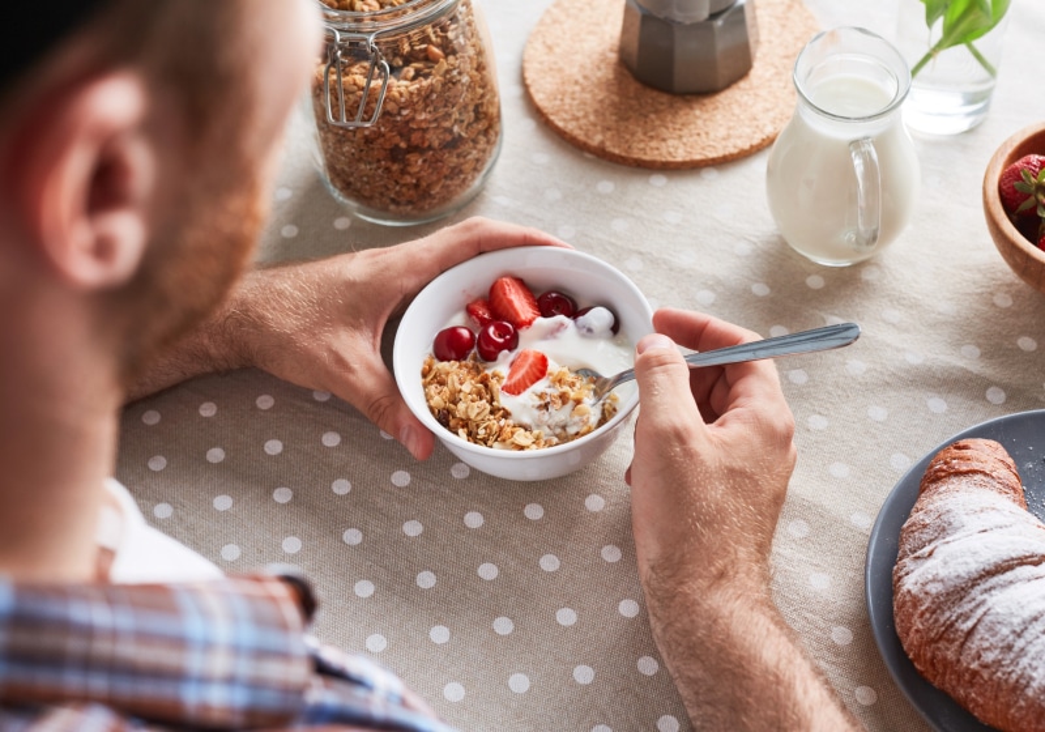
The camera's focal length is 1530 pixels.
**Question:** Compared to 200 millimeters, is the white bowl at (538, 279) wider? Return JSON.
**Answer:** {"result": false}

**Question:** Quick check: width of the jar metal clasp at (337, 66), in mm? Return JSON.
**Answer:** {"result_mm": 35}

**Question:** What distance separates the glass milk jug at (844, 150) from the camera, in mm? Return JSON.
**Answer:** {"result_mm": 816}

